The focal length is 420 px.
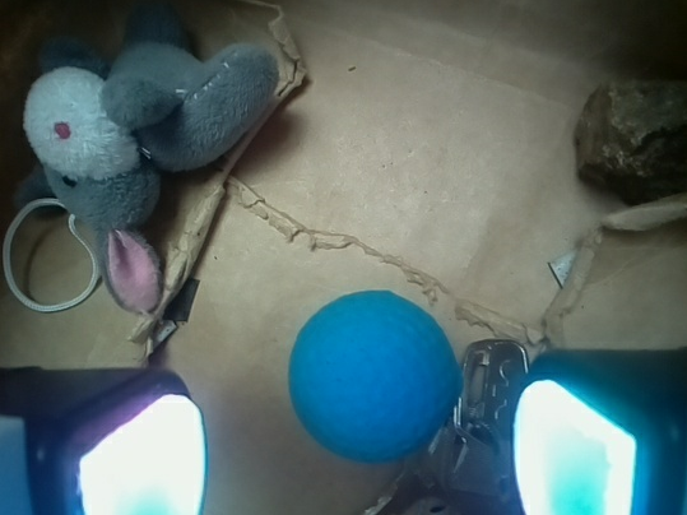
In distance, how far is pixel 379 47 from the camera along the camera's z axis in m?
0.126

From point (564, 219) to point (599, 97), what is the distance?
0.112ft

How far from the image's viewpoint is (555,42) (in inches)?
4.49

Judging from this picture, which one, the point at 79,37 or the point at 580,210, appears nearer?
the point at 580,210

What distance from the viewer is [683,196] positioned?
3.70 inches

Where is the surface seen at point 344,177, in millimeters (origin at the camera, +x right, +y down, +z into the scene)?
(0, -24, 126)

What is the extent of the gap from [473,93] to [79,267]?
0.438 ft

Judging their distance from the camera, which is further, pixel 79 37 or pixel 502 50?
pixel 79 37

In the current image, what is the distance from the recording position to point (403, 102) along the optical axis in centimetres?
12.4

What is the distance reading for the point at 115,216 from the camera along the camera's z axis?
0.348ft

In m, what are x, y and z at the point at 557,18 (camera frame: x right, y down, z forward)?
(0.059, -0.066, 0.110)

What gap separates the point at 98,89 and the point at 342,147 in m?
0.066

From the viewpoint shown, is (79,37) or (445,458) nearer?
(445,458)

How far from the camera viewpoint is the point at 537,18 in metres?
0.112

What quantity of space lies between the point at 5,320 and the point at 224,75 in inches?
4.47

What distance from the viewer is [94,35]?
5.44 inches

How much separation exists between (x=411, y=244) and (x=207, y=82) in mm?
69

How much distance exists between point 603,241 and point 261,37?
115 mm

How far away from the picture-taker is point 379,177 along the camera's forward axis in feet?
0.409

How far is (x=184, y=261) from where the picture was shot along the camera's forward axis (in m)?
0.122

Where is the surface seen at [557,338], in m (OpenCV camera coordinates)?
(0.057, 0.022, 0.111)
